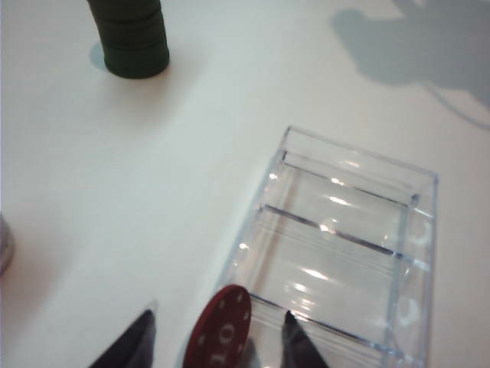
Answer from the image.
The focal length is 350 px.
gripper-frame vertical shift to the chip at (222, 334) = 0.8 in down
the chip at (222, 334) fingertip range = 0.9 in
